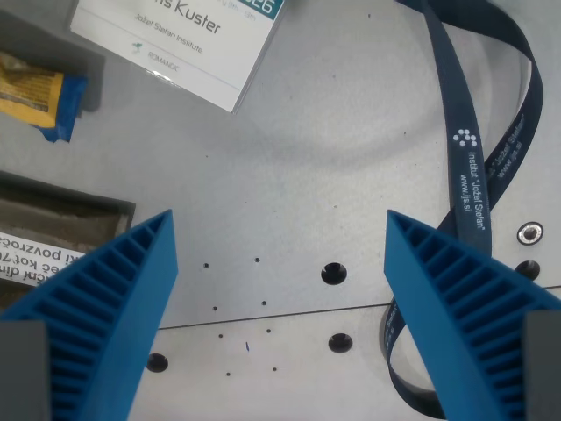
Guess how far the blue bag located at (39, 98) is from the lens. Use cm. Digits only.
Answer: 29.0
Please identify which of the printed paper strip located at (39, 254) and pixel (523, 28) is nearest the camera.
Answer: pixel (523, 28)
Work out how far pixel (216, 103) is from the camera's viewpoint. Use cm. Digits only.
Answer: 32.1
Camera-to-pixel (331, 292) range in cm? Digits only.
Answer: 37.9
How far does pixel (152, 374) lie from the point of view of this shot in cm? Digits only.
Answer: 40.9
Checking: how far is pixel (26, 20) from my camera right now in cm? Digits only.
Answer: 30.1
Can you measure the blue bag located at (39, 98) to the printed paper strip located at (39, 254) in cm? Digits only.
Answer: 11.6
